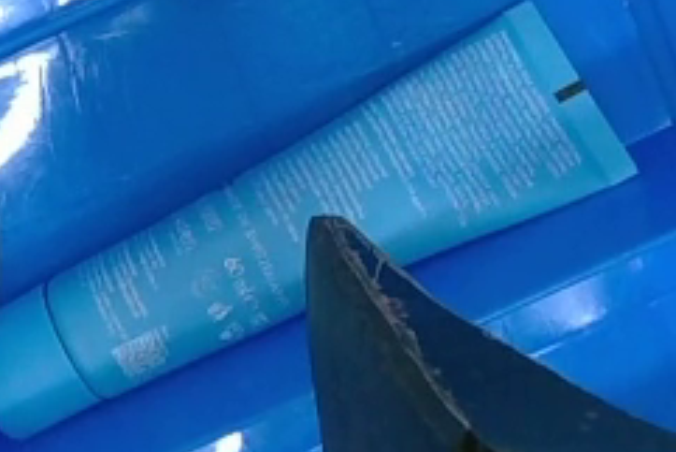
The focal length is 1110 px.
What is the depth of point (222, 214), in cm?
23.6
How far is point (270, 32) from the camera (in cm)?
25.5
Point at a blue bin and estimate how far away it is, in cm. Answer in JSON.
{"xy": [79, 9], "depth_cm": 25.2}
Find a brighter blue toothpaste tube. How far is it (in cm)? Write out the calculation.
Pixel: (483, 138)
Edge pixels: (0, 426), (581, 87)
Span in the image = √((581 - 0)² + (426 - 87)²) = 673 px
Actual span ≈ 14.6 cm
Distance = focal length · actual span / span in the image = 1110 · 14.6 / 673 = 24.1 cm
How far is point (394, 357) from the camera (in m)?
0.092
